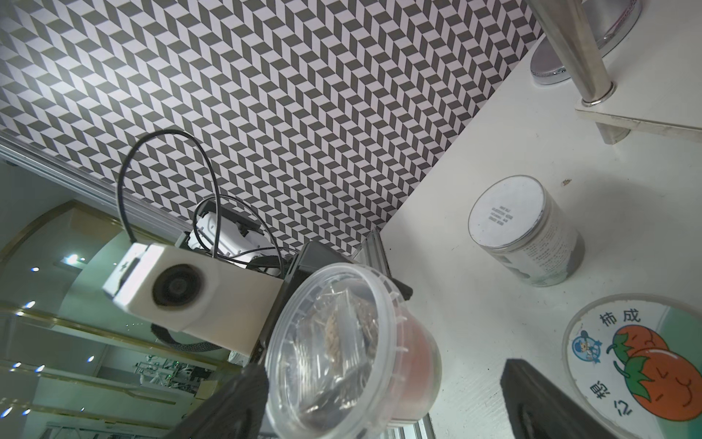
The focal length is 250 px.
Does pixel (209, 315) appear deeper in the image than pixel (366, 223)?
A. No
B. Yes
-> A.
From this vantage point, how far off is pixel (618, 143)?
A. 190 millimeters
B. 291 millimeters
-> B.
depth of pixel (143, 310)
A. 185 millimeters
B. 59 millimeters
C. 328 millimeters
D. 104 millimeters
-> D.
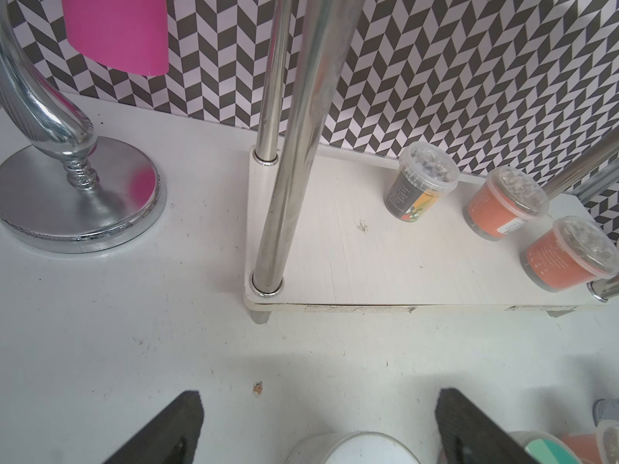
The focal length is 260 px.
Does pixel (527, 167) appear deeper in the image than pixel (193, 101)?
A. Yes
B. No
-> A.
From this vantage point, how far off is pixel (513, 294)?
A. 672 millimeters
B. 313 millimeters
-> B.
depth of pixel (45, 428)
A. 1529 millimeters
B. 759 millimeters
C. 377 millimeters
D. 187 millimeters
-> D.
